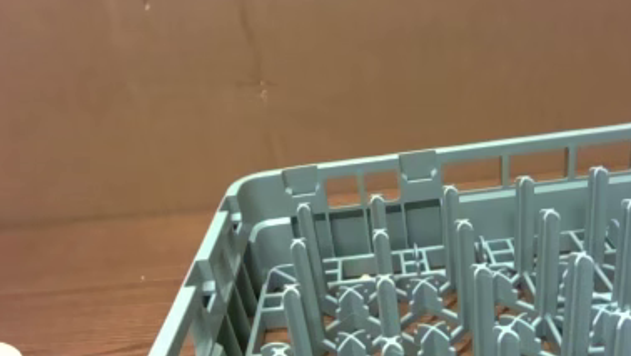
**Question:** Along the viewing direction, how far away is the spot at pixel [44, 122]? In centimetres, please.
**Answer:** around 64 cm

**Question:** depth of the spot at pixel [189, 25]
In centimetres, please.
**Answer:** around 58 cm

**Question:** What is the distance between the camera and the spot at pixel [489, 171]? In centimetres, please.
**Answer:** around 58 cm

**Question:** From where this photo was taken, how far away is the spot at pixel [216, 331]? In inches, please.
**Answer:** around 13 in

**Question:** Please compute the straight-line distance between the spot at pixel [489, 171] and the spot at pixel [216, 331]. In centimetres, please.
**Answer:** around 37 cm

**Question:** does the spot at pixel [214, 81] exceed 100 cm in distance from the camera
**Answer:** no

